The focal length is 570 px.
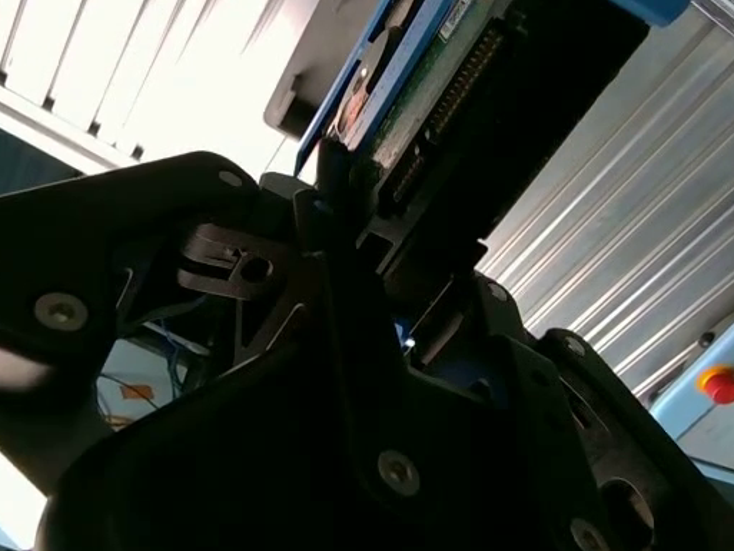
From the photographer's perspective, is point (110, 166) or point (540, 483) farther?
point (110, 166)

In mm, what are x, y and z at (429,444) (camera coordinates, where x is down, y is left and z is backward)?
(22, -8, -76)

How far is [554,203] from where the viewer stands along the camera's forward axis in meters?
0.498

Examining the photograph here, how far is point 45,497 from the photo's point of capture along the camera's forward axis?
6.3cm

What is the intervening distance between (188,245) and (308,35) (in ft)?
1.148

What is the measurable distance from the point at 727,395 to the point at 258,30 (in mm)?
525

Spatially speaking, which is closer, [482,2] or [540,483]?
[540,483]

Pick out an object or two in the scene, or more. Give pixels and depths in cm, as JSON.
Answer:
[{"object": "disk", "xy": [448, 63], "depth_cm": 12.1}]

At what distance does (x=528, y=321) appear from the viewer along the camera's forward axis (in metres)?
0.568

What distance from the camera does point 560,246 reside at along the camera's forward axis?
523 mm

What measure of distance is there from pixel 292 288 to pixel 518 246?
17.54 inches

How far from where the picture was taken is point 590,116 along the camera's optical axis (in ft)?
1.494

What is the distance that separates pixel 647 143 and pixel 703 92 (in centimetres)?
5.3

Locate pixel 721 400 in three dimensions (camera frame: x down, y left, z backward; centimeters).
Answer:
(11.5, -32.8, -54.8)

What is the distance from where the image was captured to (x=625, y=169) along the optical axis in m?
0.482

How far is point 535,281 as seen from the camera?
544 mm

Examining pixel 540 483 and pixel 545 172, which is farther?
pixel 545 172

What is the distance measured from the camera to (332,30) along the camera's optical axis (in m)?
0.407
